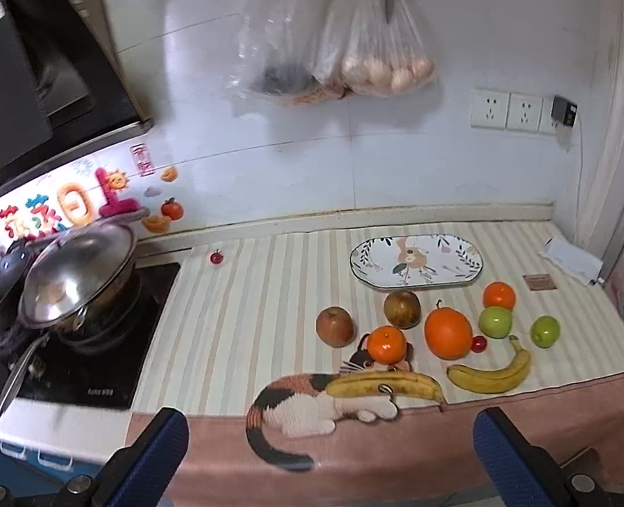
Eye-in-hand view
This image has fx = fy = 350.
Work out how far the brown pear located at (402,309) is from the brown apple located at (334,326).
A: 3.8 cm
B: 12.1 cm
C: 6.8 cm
B
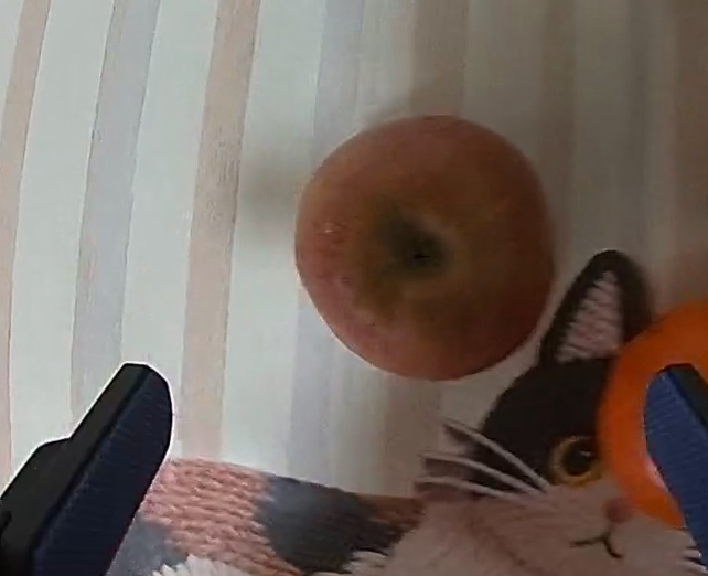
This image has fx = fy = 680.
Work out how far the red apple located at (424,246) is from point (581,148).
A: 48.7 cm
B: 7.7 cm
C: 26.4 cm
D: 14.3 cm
B
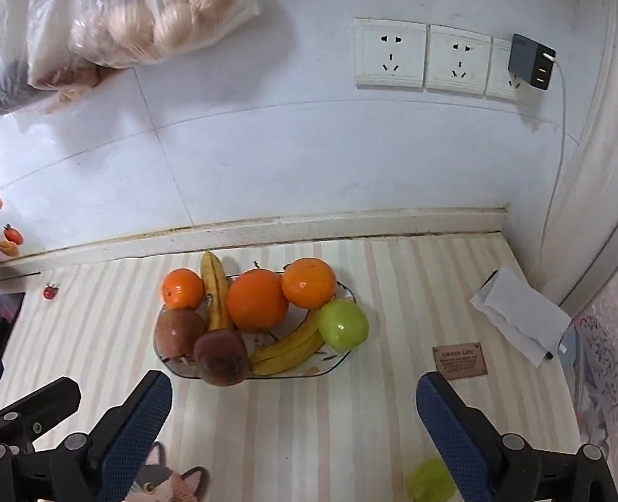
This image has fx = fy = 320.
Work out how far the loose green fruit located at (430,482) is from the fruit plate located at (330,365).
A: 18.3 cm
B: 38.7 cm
A
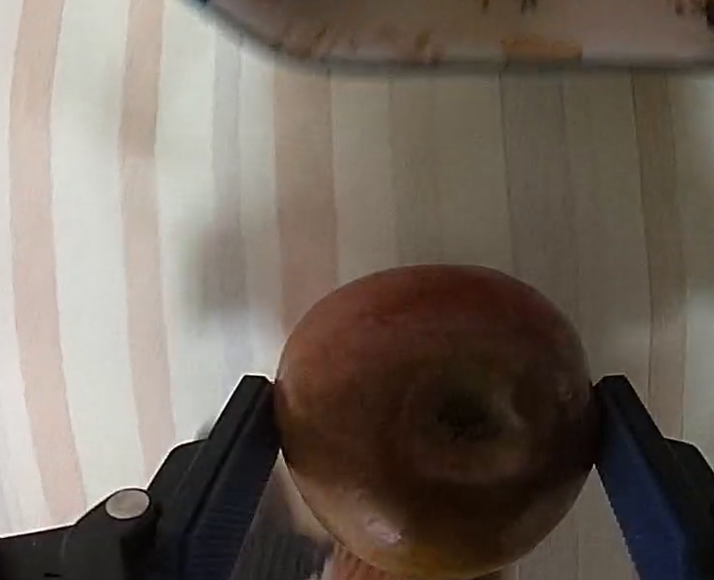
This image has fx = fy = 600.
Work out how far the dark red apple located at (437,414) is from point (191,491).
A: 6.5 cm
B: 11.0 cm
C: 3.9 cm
C
